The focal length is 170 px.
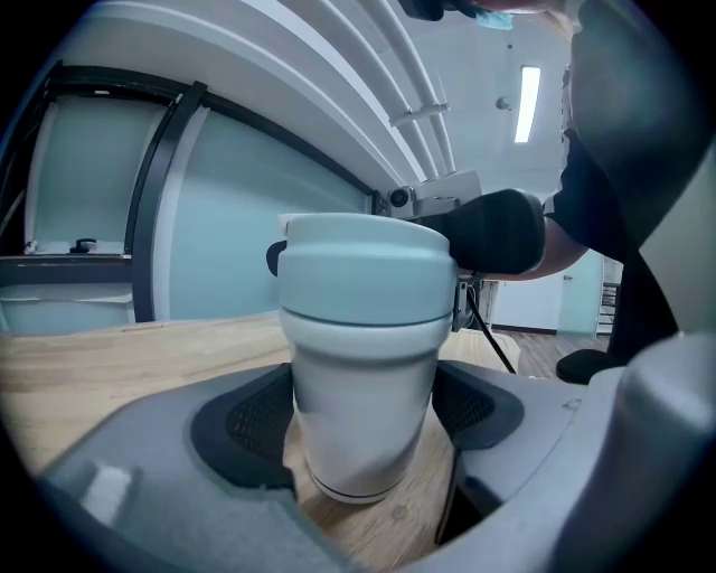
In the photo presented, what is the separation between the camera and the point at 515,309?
217.9cm

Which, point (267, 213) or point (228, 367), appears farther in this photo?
point (267, 213)

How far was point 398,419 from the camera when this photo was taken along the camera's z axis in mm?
62

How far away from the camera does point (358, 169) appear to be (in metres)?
1.280

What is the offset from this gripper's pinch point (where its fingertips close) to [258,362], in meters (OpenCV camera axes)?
(-0.181, 0.079, 0.136)

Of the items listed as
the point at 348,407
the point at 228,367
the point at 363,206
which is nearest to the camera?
the point at 348,407

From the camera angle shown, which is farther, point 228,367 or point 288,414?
point 228,367

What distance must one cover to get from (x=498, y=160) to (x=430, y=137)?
2.458 metres

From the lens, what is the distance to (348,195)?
1438 mm

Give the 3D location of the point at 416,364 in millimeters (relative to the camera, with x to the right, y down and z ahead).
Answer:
(21, 31, 60)

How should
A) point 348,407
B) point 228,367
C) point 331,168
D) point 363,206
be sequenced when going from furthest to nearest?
1. point 363,206
2. point 331,168
3. point 228,367
4. point 348,407

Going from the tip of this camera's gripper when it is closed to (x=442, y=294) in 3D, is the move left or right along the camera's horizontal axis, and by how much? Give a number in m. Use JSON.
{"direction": "right", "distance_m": 0.023}

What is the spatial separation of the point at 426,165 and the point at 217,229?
177.2 cm

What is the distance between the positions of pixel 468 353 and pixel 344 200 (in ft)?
4.742

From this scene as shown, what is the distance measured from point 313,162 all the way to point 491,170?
127.40 inches

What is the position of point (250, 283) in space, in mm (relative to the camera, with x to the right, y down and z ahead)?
(-606, -2, 827)

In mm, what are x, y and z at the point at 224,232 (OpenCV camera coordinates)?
(-681, -259, 688)

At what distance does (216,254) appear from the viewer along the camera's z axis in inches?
26.32

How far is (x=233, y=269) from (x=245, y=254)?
10.2cm

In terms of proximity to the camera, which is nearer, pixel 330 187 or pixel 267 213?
pixel 267 213

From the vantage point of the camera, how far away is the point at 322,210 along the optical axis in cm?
121.2

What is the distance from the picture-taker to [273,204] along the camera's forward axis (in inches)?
34.94

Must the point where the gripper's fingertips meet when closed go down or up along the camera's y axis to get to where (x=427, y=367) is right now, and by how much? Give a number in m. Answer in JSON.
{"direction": "up", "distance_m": 0.018}

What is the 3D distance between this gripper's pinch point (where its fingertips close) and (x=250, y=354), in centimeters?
27.5

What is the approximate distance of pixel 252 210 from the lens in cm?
79.0

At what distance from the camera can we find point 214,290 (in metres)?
0.672

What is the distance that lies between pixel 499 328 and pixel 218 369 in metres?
3.357
